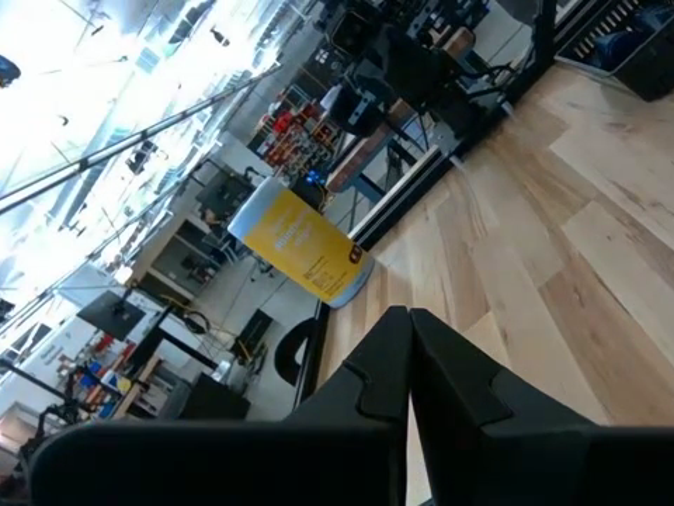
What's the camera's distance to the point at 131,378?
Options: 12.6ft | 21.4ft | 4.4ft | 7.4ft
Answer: 12.6ft
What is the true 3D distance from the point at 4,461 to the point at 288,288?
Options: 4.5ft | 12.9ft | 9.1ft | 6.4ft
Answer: 9.1ft
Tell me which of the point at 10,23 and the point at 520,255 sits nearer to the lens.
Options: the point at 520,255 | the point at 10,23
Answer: the point at 520,255
